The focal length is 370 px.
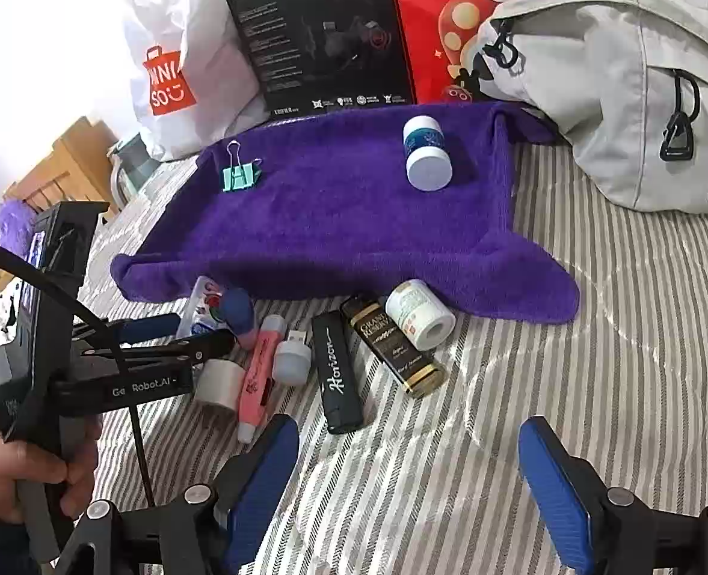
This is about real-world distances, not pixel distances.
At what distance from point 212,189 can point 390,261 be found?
0.278 m

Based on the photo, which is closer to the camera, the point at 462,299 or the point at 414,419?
the point at 414,419

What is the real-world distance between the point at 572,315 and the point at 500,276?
5.4cm

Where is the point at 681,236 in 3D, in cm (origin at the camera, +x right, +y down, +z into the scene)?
(25.4, -5.0, 20.6)

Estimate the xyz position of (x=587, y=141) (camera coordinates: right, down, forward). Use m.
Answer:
(0.180, -0.124, 0.237)

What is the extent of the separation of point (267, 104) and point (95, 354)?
41.7 cm

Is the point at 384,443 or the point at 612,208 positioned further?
the point at 612,208

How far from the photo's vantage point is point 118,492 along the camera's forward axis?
0.213 meters

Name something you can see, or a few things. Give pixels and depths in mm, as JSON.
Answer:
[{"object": "black stick", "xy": [337, 375], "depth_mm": 209}]

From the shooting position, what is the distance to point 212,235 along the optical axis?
1.151 feet

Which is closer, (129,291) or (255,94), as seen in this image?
(129,291)

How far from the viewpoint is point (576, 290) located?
0.643 ft

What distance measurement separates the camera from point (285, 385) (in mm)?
228

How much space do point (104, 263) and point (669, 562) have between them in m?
0.576

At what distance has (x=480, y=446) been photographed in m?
0.170

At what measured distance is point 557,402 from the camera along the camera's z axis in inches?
6.67

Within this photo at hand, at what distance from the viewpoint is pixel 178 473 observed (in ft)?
0.686

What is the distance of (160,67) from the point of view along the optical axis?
0.375 metres
